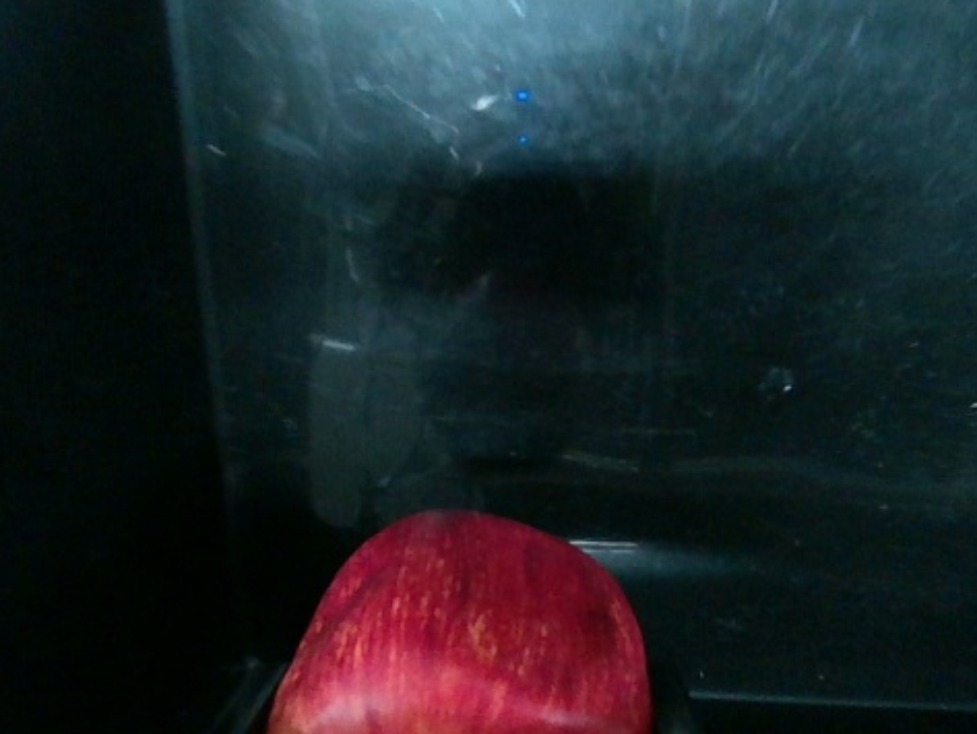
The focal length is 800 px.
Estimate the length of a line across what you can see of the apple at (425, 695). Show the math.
Physical size ≈ 6.0 cm
Endpoints: (277, 695), (649, 695)
Apparent size = 649 − 277 = 372 px
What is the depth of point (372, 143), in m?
0.188
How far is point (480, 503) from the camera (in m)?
0.228
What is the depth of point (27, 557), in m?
0.151
